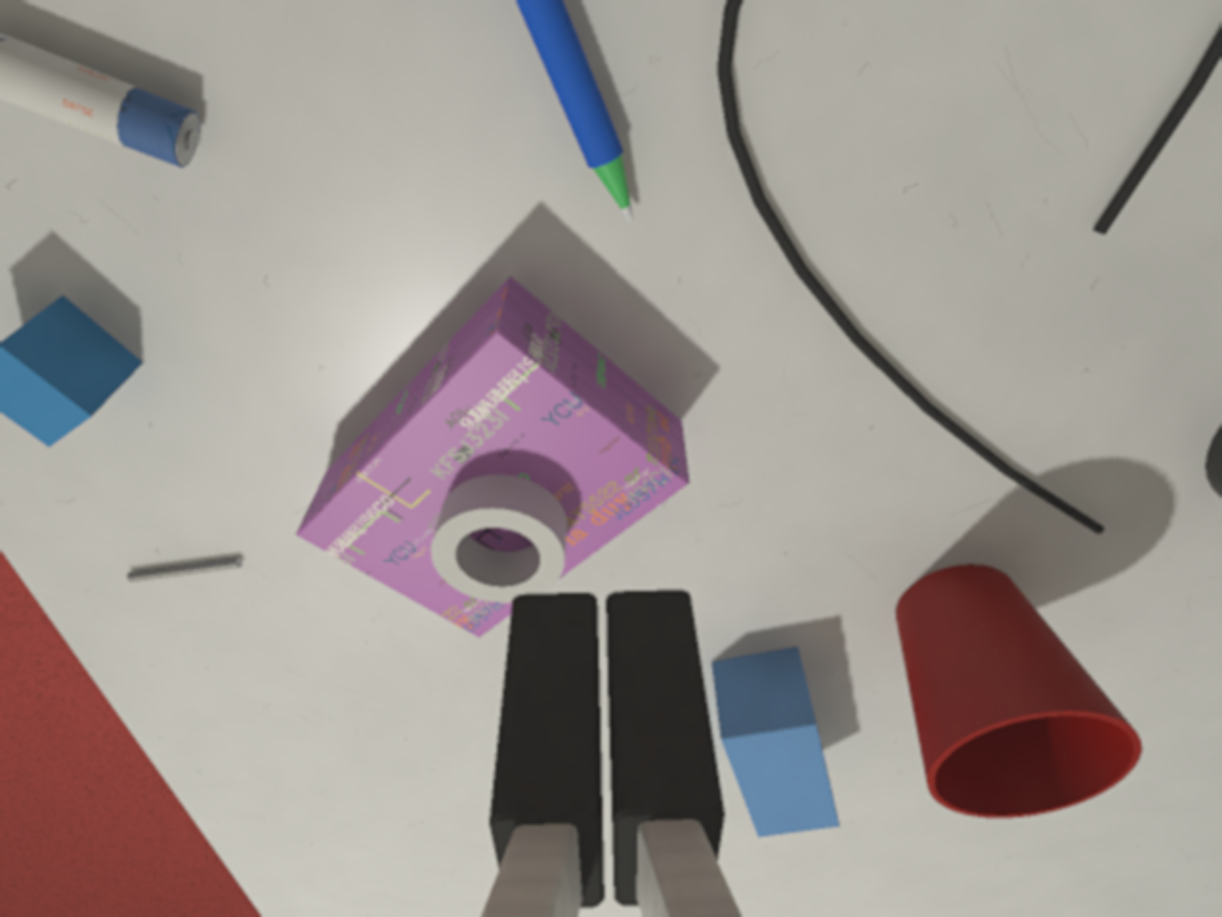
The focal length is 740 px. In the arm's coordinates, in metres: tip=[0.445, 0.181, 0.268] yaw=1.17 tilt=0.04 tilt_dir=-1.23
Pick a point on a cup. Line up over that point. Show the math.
Cup: pixel (997, 681)
Where the gripper would land: (609, 192)
Offset right in the picture ≈ 0.159 m
Offset up in the picture ≈ -0.179 m
Picture right, in the arm's axes = (cos(yaw), sin(yaw)) = (cos(1.17), sin(1.17)) = (0.390, 0.921)
Picture up, in the arm's axes = (-sin(yaw), cos(yaw)) = (-0.921, 0.390)
Move = offset right · picture right + offset up · picture up = 0.159 · (0.390, 0.921) + (-0.179) · (-0.921, 0.390) = (0.227, 0.077) m
Goal = tip + move = (0.445, 0.181) + (0.227, 0.077) = (0.672, 0.258) m
Length of the move = √(0.227² + 0.077²) = 0.240 m
Lined up to begin with (within 0.02 m)? 0.240 ≥ 0.02, so no
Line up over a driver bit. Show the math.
Driver bit: pixel (186, 570)
Where the gripper would land: (609, 192)
Offset right in the picture ≈ -0.209 m
Offset up in the picture ≈ -0.183 m
Picture right, in the arm's axes = (cos(yaw), sin(yaw)) = (cos(1.17), sin(1.17)) = (0.390, 0.921)
Picture up, in the arm's axes = (-sin(yaw), cos(yaw)) = (-0.921, 0.390)
Move = offset right · picture right + offset up · picture up = -0.209 · (0.390, 0.921) + (-0.183) · (-0.921, 0.390) = (0.087, -0.264) m
Goal = tip + move = (0.445, 0.181) + (0.087, -0.264) = (0.532, -0.083) m
Length of the move = √(0.087² + (-0.264)²) = 0.278 m
Lined up to begin with (within 0.02 m)? 0.278 ≥ 0.02, so no
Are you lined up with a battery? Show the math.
Battery: pixel (96, 104)
Where the gripper would land: (609, 192)
Offset right in the picture ≈ -0.153 m
Offset up in the picture ≈ 0.031 m
Picture right, in the arm's axes = (cos(yaw), sin(yaw)) = (cos(1.17), sin(1.17)) = (0.390, 0.921)
Picture up, in the arm's axes = (-sin(yaw), cos(yaw)) = (-0.921, 0.390)
Move = offset right · picture right + offset up · picture up = -0.153 · (0.390, 0.921) + 0.031 · (-0.921, 0.390) = (-0.088, -0.129) m
Goal = tip + move = (0.445, 0.181) + (-0.088, -0.129) = (0.357, 0.052) m
Length of the move = √((-0.088)² + (-0.129)²) = 0.156 m
Lined up (within 0.02 m)? 0.156 ≥ 0.02, so no
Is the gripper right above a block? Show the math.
Block: pixel (60, 371)
Where the gripper would land: (609, 192)
Offset right in the picture ≈ -0.195 m
Offset up in the picture ≈ -0.054 m
Picture right, in the arm's axes = (cos(yaw), sin(yaw)) = (cos(1.17), sin(1.17)) = (0.390, 0.921)
Picture up, in the arm's axes = (-sin(yaw), cos(yaw)) = (-0.921, 0.390)
Move = offset right · picture right + offset up · picture up = -0.195 · (0.390, 0.921) + (-0.054) · (-0.921, 0.390) = (-0.026, -0.201) m
Goal = tip + move = (0.445, 0.181) + (-0.026, -0.201) = (0.419, -0.020) m
Length of the move = √((-0.026)² + (-0.201)²) = 0.203 m
Lined up (within 0.02 m)? 0.203 ≥ 0.02, so no
